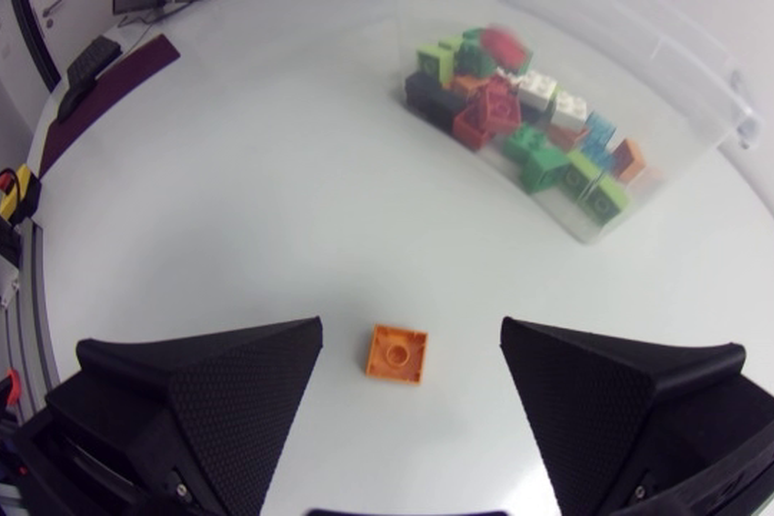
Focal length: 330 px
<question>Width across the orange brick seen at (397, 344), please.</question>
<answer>3.1 cm</answer>
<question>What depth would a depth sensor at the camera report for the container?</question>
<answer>11.6 cm</answer>
